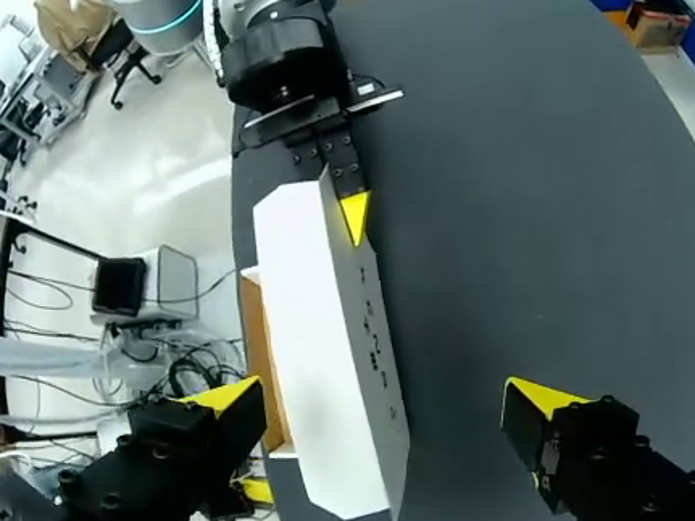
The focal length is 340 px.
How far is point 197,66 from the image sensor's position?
1.722 m

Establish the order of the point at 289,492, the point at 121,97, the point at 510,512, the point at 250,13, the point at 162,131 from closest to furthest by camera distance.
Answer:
the point at 250,13 → the point at 510,512 → the point at 289,492 → the point at 162,131 → the point at 121,97

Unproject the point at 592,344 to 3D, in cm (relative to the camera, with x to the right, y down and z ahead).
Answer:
(25.8, 9.2, 28.5)

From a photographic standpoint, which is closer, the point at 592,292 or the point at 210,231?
the point at 592,292

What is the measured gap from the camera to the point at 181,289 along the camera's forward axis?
3.526 feet

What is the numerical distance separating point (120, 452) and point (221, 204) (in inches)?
54.85

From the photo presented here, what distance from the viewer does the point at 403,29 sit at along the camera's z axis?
0.450 metres

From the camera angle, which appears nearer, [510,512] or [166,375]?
[510,512]

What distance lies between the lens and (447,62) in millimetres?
415

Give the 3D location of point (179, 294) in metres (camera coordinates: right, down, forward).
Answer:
(-0.576, 0.116, 1.060)

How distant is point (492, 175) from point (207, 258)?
3.581 ft

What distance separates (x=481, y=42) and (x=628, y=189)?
30.7 cm

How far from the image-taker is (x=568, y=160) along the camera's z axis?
13.39 inches

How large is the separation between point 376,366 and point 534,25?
0.580 metres

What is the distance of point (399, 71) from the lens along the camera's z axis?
1.400ft

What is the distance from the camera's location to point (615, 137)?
0.330 meters

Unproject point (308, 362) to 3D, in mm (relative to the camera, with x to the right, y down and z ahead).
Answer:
(-21, 54, 176)

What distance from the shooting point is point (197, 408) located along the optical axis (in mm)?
78

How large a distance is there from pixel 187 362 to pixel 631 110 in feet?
4.419

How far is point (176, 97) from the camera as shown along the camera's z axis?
1.681 metres

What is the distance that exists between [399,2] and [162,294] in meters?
1.016

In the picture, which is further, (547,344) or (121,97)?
(121,97)

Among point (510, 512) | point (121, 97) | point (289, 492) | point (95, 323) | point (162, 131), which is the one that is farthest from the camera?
point (121, 97)
